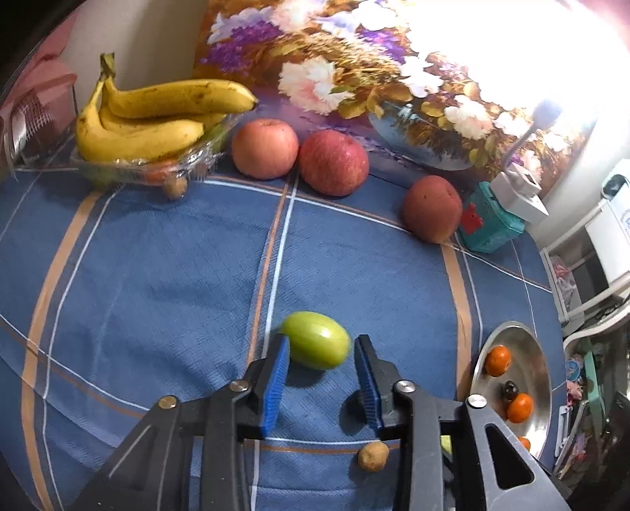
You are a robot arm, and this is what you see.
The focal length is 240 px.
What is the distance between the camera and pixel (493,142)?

0.233 m

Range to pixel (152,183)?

0.182 m

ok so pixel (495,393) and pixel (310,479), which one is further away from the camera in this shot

pixel (495,393)

